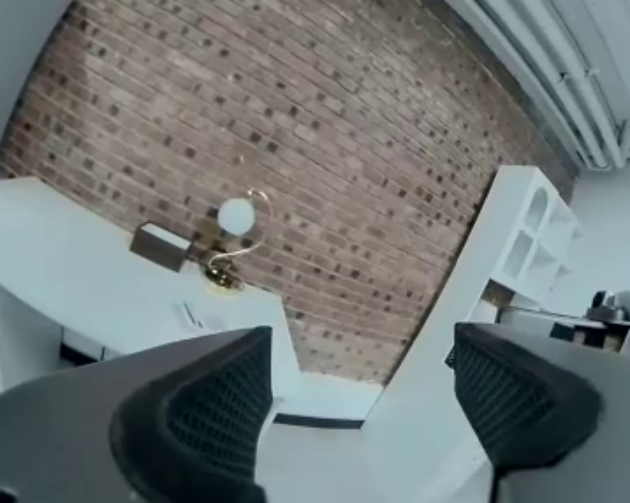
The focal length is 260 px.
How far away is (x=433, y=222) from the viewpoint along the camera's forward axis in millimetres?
1347

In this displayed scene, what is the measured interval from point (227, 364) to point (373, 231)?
124.5 centimetres

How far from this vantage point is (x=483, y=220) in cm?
130.4

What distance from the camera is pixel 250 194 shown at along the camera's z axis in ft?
3.57

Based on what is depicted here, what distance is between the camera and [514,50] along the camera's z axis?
3.148ft

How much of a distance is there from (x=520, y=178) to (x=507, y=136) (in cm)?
39.7

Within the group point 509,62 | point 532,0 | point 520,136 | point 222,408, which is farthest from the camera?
point 520,136

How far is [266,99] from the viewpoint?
0.97m

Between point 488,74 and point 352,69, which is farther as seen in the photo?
point 488,74

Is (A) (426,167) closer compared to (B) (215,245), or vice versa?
(B) (215,245)

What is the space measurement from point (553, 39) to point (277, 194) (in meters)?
1.61

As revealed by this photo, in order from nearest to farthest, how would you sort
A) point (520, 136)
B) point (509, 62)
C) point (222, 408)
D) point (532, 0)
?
1. point (222, 408)
2. point (532, 0)
3. point (509, 62)
4. point (520, 136)

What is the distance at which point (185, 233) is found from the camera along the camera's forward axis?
107.8 centimetres

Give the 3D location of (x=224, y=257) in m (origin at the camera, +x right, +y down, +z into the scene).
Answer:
(-0.383, 0.032, 1.142)

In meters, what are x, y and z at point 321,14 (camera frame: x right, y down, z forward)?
(-0.017, -1.018, 0.883)

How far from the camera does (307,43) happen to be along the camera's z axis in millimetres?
921

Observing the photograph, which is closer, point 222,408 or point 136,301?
point 222,408

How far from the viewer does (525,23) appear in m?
0.77

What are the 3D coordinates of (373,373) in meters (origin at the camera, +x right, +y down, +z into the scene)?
(0.332, 0.751, 1.566)

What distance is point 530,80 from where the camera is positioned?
45.17 inches

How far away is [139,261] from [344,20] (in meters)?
1.29

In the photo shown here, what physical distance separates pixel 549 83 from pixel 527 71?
23.8 centimetres

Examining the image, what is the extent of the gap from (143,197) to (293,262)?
2.230ft
